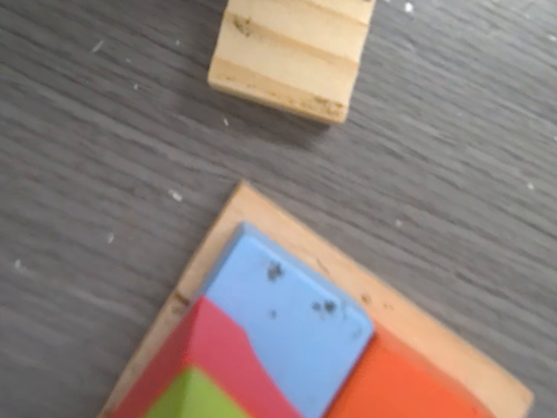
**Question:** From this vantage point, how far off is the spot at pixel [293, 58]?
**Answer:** The spot at pixel [293, 58] appears at a camera distance of 0.103 m.

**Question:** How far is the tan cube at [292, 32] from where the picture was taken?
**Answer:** From where the picture was taken, the tan cube at [292, 32] is about 0.103 m away.

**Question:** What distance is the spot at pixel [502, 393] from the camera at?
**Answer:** In camera coordinates, the spot at pixel [502, 393] has a depth of 0.115 m.

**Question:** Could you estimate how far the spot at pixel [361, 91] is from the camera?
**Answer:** Seen from the camera, the spot at pixel [361, 91] lies at a depth of 0.120 m.

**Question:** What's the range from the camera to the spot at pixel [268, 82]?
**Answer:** The z-distance from the camera to the spot at pixel [268, 82] is 0.104 m.

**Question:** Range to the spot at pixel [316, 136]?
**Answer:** From the viewpoint of this photo, the spot at pixel [316, 136] is 0.120 m away.

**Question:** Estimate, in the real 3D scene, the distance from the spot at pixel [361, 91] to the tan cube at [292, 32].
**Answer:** Measured in 3D, the distance from the spot at pixel [361, 91] to the tan cube at [292, 32] is 0.025 m.

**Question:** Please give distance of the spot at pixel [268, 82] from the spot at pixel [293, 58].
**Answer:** The spot at pixel [268, 82] and the spot at pixel [293, 58] are 0.007 m apart.

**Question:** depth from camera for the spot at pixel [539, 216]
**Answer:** In this image, the depth of the spot at pixel [539, 216] is roughly 0.127 m.

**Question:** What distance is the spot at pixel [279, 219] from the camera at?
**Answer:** Relative to the camera, the spot at pixel [279, 219] sits at a depth of 0.107 m.

